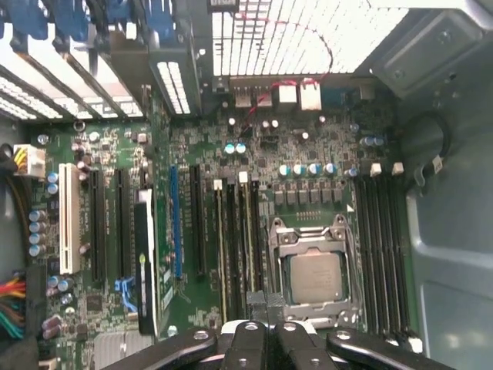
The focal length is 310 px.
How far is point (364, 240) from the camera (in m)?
0.267
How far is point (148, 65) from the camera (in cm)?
17.2
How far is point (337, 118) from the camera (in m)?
0.278
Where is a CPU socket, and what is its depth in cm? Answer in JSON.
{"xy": [312, 258], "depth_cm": 25.7}
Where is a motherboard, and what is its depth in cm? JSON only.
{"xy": [165, 219], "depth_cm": 21.0}
